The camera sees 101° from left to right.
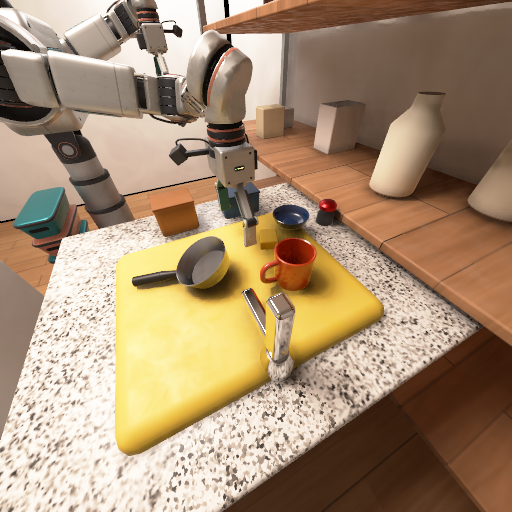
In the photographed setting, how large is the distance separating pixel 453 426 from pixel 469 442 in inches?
1.60

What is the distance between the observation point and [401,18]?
79.4 cm

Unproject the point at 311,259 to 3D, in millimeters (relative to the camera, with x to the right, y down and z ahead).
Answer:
(111, 7, 422)

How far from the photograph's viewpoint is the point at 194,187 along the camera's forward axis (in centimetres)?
274.9

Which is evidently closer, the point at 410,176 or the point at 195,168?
the point at 410,176

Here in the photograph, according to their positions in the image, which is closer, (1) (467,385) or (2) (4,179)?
(1) (467,385)

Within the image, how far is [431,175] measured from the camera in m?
0.781

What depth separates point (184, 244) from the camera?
55.0cm

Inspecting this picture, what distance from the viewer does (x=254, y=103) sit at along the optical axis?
1959 millimetres

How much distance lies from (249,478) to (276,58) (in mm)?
2081

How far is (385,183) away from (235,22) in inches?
32.85

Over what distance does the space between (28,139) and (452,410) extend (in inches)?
135.88

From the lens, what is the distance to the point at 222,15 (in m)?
2.048

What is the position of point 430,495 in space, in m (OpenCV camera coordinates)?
(0.672, 0.922, 0.813)

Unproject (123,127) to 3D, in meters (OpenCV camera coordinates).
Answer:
(-1.410, -1.367, 2.246)

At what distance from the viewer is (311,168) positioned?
0.857m

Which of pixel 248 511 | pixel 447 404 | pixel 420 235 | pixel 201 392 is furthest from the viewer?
pixel 248 511

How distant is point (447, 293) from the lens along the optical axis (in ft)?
1.389

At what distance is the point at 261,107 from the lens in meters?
1.087

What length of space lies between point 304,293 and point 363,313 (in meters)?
0.113

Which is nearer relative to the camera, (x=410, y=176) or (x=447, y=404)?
(x=410, y=176)

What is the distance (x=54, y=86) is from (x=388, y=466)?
1646 mm

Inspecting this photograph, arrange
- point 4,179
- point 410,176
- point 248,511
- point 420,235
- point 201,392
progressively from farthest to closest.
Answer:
point 4,179 → point 248,511 → point 410,176 → point 420,235 → point 201,392
